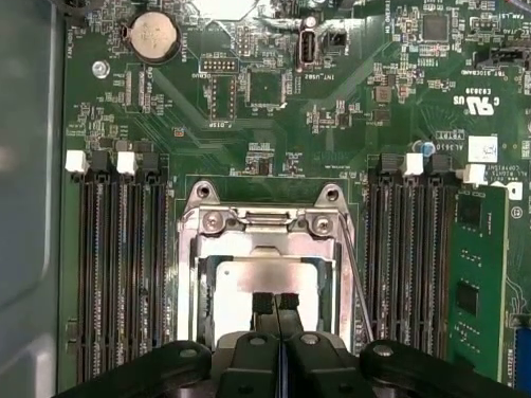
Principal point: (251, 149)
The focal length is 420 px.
camera frame is x forward, y right, z down. where is the green card, in inches?
=> [6.4, 3.4, 2.1]
Relative to the camera, where is the coin battery? Axes are x forward, y right, z down; units are inches.
=> [7.0, -1.6, -1.9]
